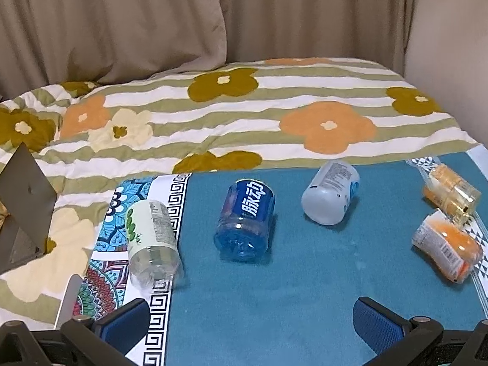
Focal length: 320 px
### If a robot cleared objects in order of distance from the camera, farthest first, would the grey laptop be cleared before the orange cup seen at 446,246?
yes

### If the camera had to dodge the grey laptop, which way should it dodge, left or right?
right

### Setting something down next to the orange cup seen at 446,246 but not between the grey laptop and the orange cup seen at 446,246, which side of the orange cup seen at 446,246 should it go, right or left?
right

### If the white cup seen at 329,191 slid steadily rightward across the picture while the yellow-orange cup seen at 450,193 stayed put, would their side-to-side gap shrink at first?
yes

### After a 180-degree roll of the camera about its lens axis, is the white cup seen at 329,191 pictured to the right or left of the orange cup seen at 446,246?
right

